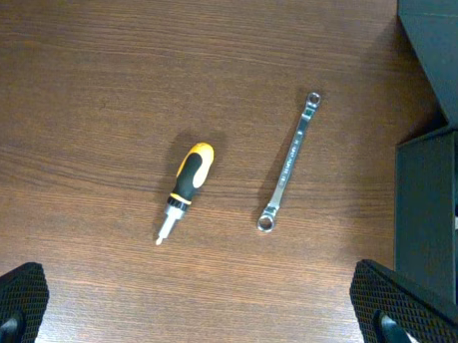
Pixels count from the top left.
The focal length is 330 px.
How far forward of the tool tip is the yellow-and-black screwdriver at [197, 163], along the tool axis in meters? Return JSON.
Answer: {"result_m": 0.234}
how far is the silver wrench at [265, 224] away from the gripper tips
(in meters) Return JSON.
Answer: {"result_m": 0.274}
